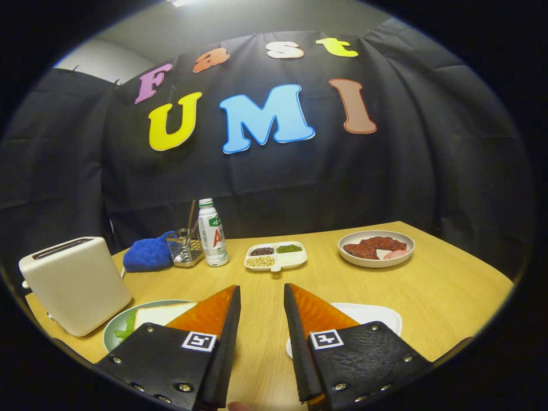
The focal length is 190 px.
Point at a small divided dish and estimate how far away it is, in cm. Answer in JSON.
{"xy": [287, 260], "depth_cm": 44.7}
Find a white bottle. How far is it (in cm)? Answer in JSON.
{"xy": [209, 220], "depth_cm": 46.4}
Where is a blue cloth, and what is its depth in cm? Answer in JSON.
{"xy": [148, 257], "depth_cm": 46.0}
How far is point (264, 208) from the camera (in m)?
0.690
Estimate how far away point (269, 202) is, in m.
0.683
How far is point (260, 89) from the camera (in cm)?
60.1
